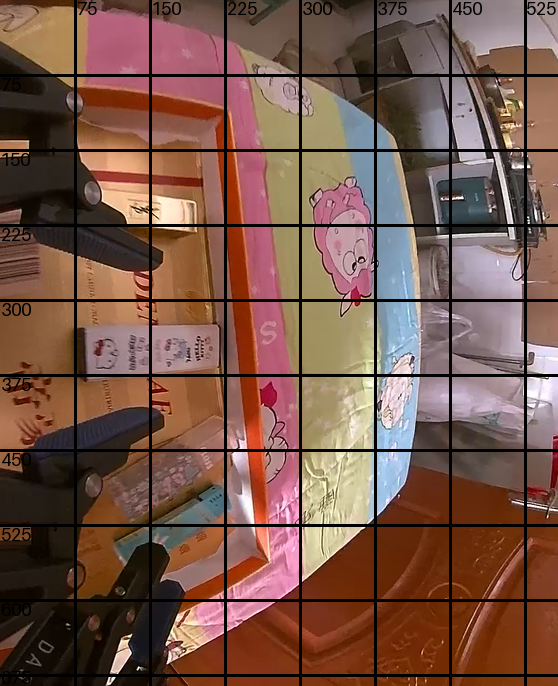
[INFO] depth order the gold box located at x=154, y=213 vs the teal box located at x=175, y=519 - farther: the teal box
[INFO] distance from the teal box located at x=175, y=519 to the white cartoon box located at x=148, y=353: 103 millimetres
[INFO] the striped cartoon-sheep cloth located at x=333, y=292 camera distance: 274 millimetres
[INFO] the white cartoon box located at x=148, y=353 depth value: 148 millimetres
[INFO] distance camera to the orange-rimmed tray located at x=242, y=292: 169 millimetres
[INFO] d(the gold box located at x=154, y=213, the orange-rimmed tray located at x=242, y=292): 62 millimetres
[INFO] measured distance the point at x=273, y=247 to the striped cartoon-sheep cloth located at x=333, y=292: 76 millimetres
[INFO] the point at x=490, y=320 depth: 1531 millimetres
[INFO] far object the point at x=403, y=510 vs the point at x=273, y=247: the point at x=403, y=510
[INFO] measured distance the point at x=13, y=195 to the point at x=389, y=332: 357 millimetres
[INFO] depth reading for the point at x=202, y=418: 188 millimetres
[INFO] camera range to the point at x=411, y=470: 868 millimetres
